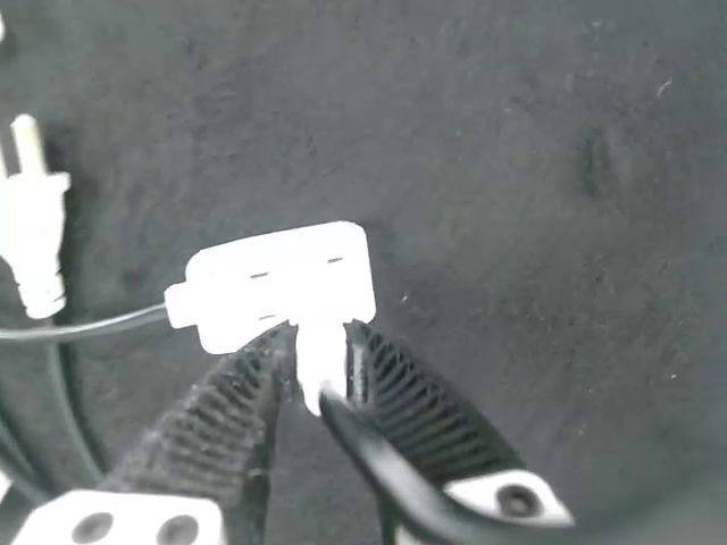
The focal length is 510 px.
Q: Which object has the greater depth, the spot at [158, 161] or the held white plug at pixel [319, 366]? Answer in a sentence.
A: It's the spot at [158, 161].
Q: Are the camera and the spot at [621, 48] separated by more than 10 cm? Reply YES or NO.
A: YES
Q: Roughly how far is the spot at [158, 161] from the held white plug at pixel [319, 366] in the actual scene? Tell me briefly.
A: approx 8.0 cm
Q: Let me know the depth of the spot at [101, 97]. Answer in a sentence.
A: I'd estimate 14.7 cm.
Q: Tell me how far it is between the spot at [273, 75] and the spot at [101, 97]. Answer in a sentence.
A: They're about 4.9 cm apart.
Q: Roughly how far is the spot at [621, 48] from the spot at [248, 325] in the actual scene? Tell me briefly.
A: About 14.1 cm apart.
